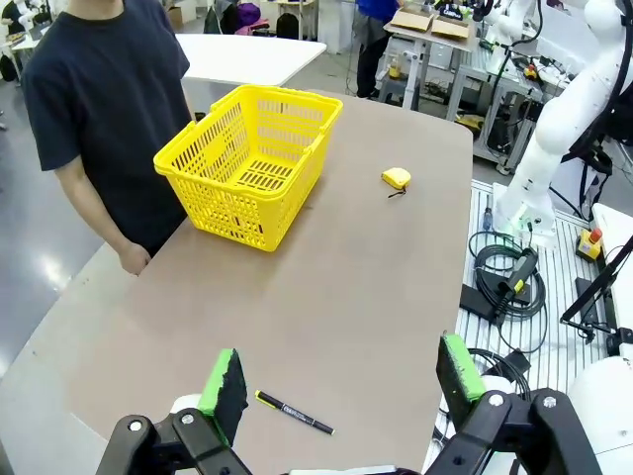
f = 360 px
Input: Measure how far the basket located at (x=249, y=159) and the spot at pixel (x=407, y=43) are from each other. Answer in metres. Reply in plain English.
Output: The vector from the basket located at (x=249, y=159) to the spot at pixel (x=407, y=43) has a length of 2.08 m.
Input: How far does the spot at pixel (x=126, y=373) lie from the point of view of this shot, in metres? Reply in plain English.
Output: The depth of the spot at pixel (x=126, y=373) is 0.52 m.
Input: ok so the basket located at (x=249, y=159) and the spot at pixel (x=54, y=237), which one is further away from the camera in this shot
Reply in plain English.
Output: Between the basket located at (x=249, y=159) and the spot at pixel (x=54, y=237), the greater distance from the camera belongs to the spot at pixel (x=54, y=237).
